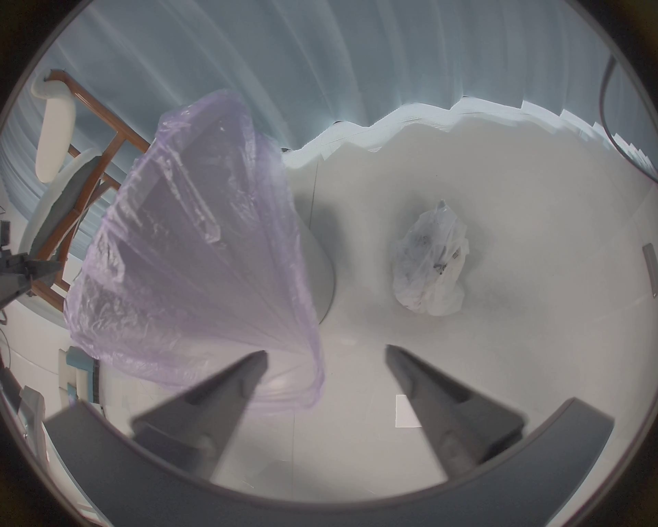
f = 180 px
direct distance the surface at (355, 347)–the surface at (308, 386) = 0.085 meters
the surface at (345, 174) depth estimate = 0.364 meters
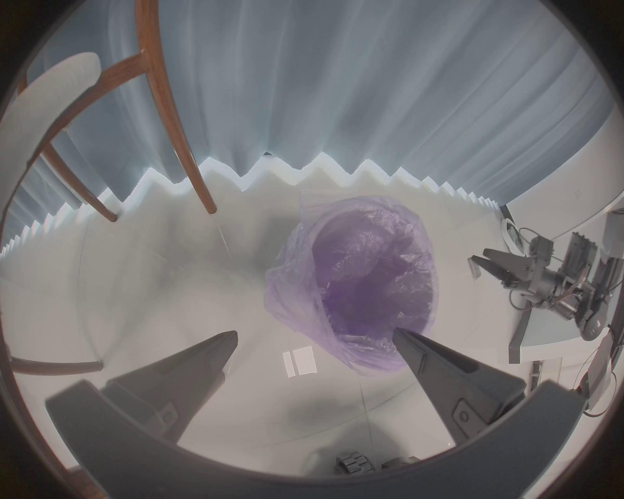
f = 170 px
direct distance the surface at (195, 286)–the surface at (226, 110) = 0.418 meters
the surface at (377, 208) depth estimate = 0.229 meters
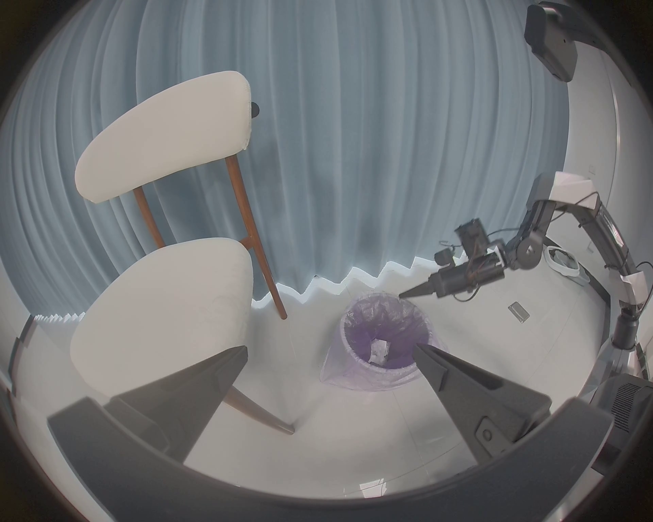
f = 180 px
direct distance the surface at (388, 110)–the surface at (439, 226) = 0.626 meters
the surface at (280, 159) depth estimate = 0.456 meters
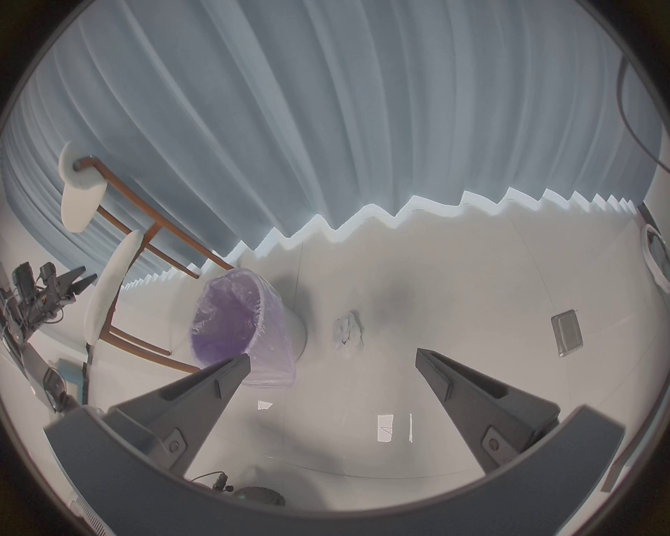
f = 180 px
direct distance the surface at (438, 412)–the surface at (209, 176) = 0.915 meters
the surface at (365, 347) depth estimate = 0.444 meters
